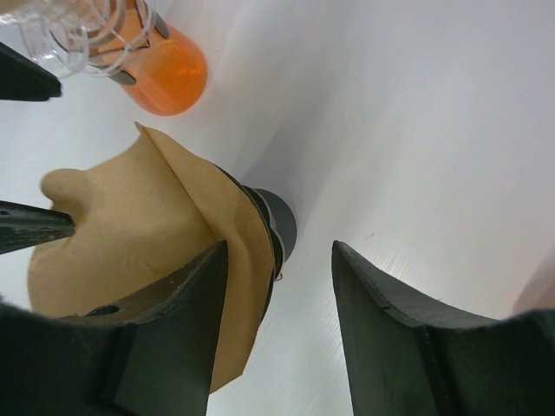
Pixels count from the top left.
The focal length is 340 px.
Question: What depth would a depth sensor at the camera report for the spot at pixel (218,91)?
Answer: 36.5 centimeters

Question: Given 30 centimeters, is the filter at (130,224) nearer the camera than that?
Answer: yes

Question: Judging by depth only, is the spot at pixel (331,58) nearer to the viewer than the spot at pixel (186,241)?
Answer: no

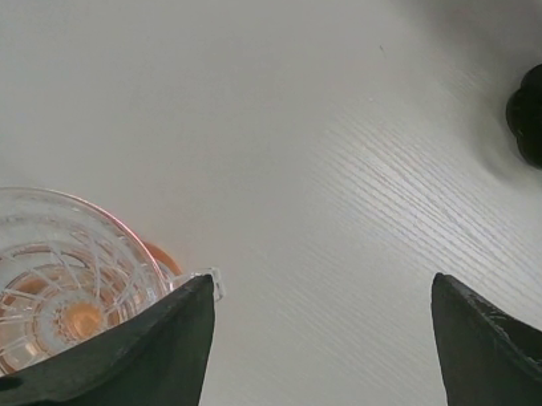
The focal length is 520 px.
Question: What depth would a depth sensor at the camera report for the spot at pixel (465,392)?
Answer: 10.8 centimeters

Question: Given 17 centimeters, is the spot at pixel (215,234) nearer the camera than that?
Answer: no

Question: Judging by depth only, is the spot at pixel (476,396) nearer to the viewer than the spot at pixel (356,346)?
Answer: yes

